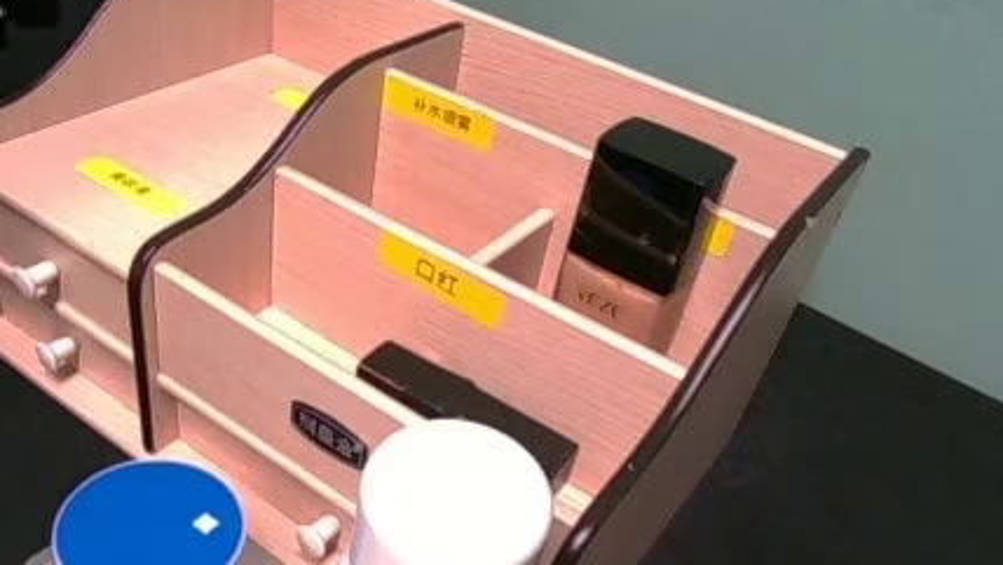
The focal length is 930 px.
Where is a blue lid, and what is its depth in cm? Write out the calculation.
Pixel: (148, 531)
Endpoints: (55, 531), (244, 531)
Apparent size = 244 − 55 = 189 px
Real size ≈ 5.2 cm
Depth = focal length × real size / apparent size = 930 × 5.2 / 189 = 25.6 cm
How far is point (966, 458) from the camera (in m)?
0.407
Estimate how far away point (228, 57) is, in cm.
42.8
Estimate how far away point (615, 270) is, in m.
0.291
